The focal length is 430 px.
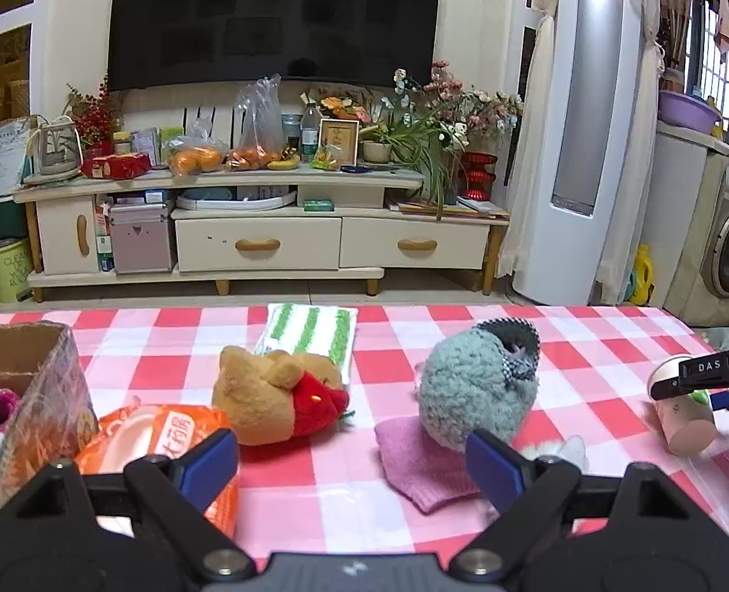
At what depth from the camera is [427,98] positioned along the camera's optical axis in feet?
4.53

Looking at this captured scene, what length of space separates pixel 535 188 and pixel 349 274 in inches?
26.84

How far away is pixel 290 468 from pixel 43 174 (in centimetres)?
141.1

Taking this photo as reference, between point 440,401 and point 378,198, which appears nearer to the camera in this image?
point 440,401

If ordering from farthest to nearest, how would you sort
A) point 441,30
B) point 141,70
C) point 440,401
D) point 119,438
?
point 441,30 → point 141,70 → point 440,401 → point 119,438

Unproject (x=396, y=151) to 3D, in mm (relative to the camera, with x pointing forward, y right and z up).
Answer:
(1403, 108, 491)

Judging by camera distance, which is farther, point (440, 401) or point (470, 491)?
point (470, 491)

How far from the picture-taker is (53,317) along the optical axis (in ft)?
1.32

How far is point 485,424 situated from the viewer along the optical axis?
0.723 feet

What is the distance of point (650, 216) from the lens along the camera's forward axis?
1.54 meters

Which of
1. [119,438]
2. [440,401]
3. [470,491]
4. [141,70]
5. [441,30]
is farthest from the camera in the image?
[441,30]

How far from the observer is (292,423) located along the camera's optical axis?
26.6 cm

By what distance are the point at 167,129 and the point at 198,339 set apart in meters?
1.18

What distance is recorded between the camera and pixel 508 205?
141.9 cm

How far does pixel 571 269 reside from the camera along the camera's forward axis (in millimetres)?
1371

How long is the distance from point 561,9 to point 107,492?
155.1 cm

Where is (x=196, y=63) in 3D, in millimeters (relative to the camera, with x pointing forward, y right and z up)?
(1206, -545, 785)

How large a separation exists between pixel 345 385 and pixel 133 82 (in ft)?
4.57

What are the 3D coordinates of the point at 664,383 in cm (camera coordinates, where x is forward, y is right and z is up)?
(29.3, 25.3, -6.7)

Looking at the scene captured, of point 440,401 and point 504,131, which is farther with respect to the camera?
point 504,131

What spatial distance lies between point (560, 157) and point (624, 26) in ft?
1.75

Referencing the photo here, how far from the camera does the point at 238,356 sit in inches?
9.95

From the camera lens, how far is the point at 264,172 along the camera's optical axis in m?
1.21
